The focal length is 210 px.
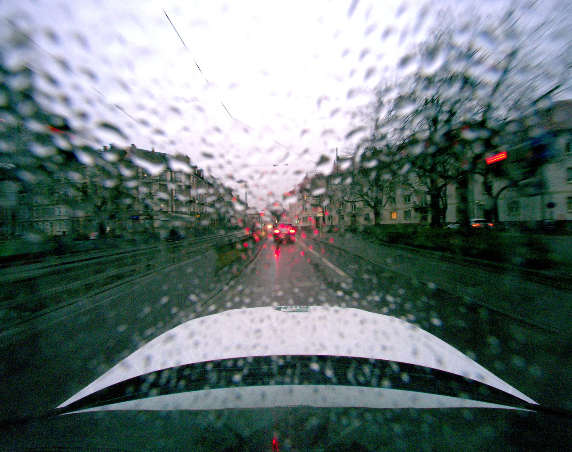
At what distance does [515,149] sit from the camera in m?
4.47

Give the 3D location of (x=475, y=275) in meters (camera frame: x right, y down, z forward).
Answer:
(5.24, 1.42, 6.04)

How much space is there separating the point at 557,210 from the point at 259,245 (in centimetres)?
3185

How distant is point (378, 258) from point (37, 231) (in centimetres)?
967

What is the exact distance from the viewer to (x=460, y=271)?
664 centimetres

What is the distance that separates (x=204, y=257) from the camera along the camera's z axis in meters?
9.11

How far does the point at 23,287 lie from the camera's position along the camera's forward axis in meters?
1.88

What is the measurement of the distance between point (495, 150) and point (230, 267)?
742 cm

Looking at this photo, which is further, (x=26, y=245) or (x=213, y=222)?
(x=213, y=222)

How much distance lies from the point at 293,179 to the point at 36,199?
226 ft

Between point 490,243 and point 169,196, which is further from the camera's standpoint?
point 169,196

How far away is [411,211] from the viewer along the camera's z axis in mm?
41178

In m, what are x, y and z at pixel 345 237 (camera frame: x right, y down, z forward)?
(5.26, 1.21, 20.40)

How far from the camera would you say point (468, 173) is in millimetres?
10102

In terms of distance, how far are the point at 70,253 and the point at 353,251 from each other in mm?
10729

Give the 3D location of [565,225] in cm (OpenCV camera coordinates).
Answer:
(2913, 13, 2267)

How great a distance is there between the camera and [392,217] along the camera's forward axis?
4488 cm

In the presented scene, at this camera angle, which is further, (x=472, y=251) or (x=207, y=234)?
(x=207, y=234)

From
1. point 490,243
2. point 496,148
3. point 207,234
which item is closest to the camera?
point 496,148

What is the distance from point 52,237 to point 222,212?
226ft

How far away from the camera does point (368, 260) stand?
918 cm

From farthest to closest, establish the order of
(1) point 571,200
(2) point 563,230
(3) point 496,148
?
(1) point 571,200 > (2) point 563,230 > (3) point 496,148

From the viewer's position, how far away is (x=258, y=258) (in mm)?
9665
